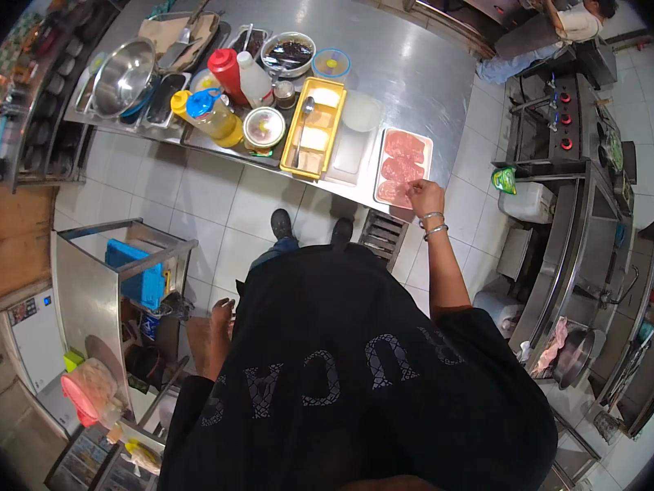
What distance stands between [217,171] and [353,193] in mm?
1000

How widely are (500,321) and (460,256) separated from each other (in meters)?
0.516

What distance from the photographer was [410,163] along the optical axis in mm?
637

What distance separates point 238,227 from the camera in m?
1.383

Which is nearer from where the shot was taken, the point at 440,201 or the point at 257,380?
the point at 257,380

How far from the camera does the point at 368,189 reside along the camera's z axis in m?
0.655

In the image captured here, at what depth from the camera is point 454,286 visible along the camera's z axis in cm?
45.9

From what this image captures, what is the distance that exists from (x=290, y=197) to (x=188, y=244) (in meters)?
0.640

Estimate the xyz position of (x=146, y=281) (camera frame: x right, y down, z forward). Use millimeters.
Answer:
(-916, 183, 1026)

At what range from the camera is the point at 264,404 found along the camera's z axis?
20.4 cm

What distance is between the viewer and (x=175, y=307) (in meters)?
1.283

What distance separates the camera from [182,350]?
1.505 meters

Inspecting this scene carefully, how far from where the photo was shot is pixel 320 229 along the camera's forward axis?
144.8 cm

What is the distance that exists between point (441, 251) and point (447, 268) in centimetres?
3.6

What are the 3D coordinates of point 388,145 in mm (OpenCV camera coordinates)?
(166, -270, 627)

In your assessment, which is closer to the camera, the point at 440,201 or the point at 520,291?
the point at 440,201

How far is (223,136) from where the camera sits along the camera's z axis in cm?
52.9

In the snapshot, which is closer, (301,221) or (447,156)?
(447,156)

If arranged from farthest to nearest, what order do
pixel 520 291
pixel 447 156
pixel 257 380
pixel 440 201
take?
pixel 520 291 → pixel 447 156 → pixel 440 201 → pixel 257 380

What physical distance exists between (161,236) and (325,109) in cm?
127.7

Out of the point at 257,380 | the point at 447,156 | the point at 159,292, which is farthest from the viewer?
the point at 159,292

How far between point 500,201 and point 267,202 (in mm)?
1512

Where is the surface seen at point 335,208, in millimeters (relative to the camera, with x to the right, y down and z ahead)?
(50, -212, 1419)
